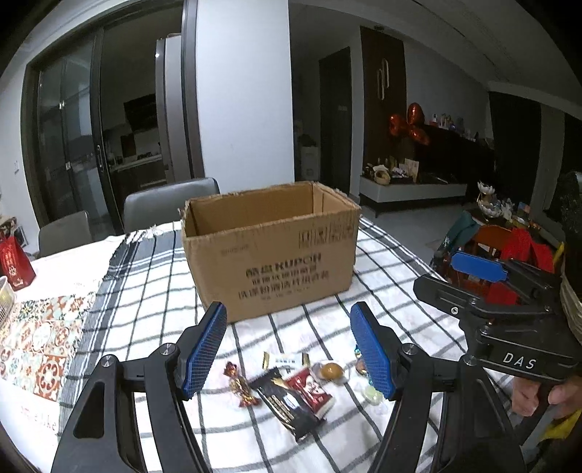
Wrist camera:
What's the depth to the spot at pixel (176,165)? about 137.8 centimetres
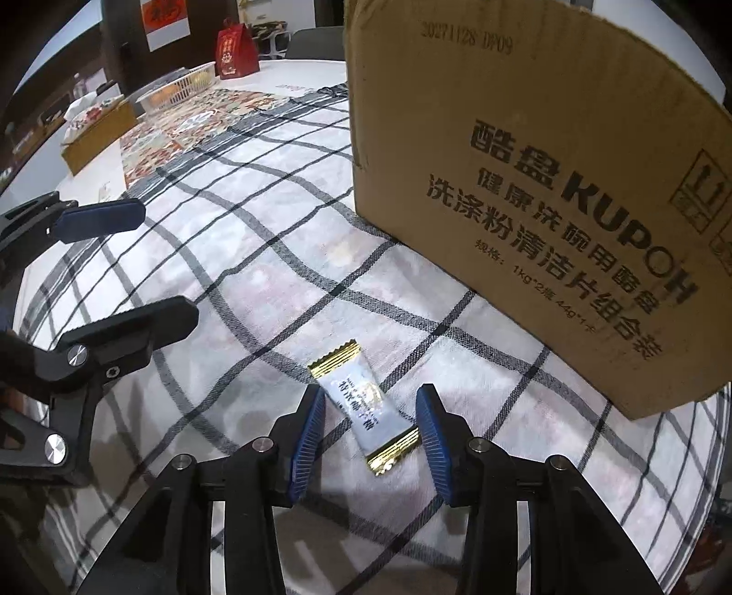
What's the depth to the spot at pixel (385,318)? about 14.7 centimetres
